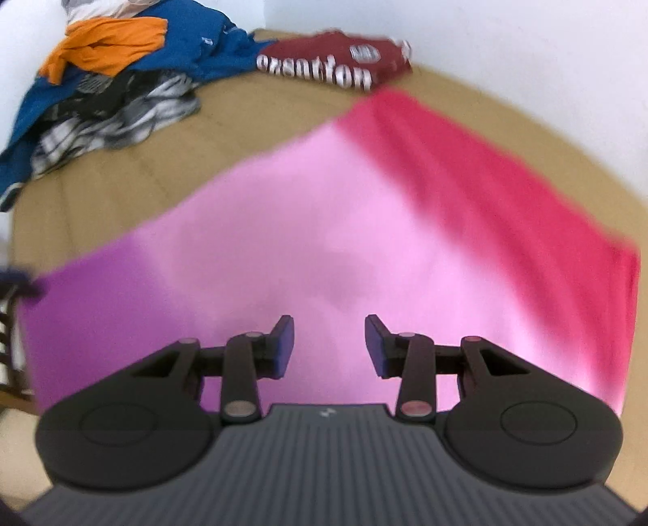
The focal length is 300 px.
Estimate how far from the lens the point at [284, 217] is.
A) 6 inches
B) 2 inches
C) 12 inches
D) 3 inches

C

From the point at [293, 276], how far is the point at [99, 345]?
A) 19 inches
B) 5 inches
C) 12 inches
D) 7 inches

D

Range to the point at [111, 285]?
A) 1 inch
B) 2 inches
C) 10 inches
D) 5 inches

C

